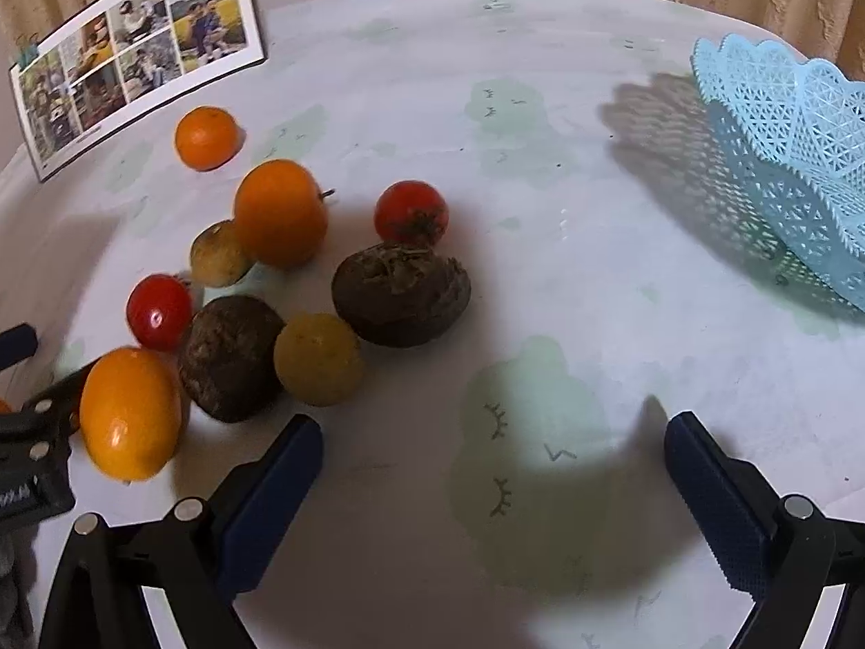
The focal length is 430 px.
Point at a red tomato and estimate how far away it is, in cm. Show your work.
Pixel: (411, 211)
Edges: (376, 207), (448, 217)
Size in the image = √((448 - 376)² + (217 - 207)²) = 73 px
Real size ≈ 2.6 cm
Depth = focal length · real size / size in the image = 430 · 2.6 / 73 = 15.3 cm
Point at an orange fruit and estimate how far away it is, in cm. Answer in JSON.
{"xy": [281, 220], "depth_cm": 13.0}
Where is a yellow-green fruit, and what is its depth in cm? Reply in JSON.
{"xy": [319, 364], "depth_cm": 10.4}
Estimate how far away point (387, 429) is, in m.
0.115
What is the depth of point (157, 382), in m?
0.099
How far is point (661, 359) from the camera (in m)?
0.125
